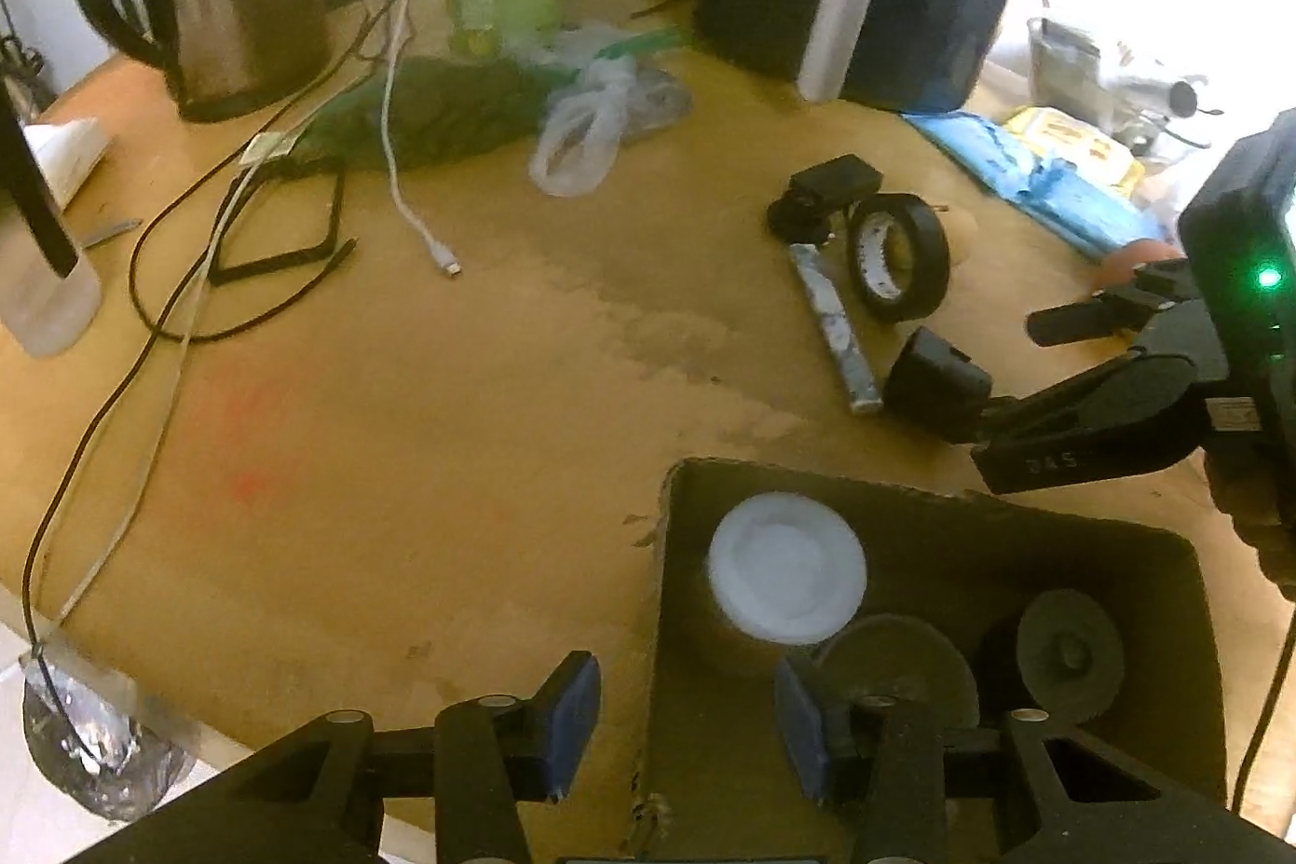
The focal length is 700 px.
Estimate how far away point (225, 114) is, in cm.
41.5
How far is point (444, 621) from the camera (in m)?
0.28
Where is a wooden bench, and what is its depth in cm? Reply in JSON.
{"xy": [416, 448], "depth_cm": 30.9}
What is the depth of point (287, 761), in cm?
7.9
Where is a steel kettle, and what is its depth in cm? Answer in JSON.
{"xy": [222, 2], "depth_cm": 33.7}
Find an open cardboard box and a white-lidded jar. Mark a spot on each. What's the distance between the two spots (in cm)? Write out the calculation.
Open cardboard box: at (1190, 636), depth ≈ 23.4 cm
White-lidded jar: at (786, 568), depth ≈ 23.0 cm
Gap in the image plane ≈ 18.0 cm
Depth gap = 23.4 − 23.0 = 0.4 cm
Total distance = √(gap in the image plane² + depth gap²) = √(18.0² + 0.4²) = 18.0 cm
